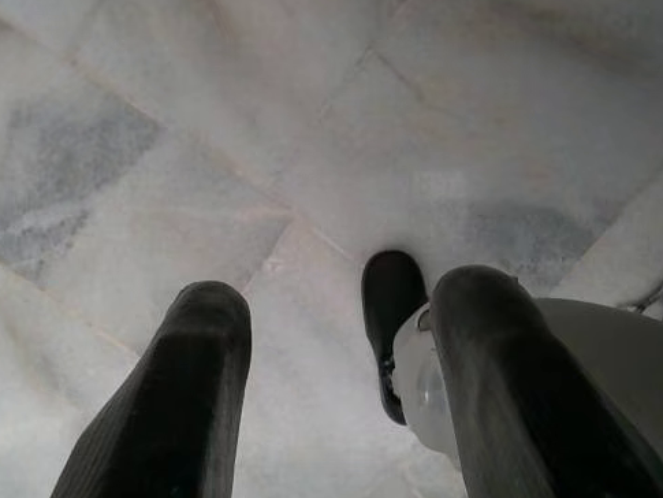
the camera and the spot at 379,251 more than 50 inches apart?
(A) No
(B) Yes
A

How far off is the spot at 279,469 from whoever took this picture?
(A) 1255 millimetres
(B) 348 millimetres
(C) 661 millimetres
C

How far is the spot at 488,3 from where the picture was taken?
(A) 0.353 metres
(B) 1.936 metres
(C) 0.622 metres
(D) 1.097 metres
C

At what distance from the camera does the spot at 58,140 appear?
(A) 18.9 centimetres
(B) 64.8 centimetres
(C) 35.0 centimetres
B

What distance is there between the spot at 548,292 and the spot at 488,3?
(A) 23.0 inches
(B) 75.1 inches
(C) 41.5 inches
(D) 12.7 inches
D

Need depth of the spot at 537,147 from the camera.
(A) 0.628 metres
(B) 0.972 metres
A

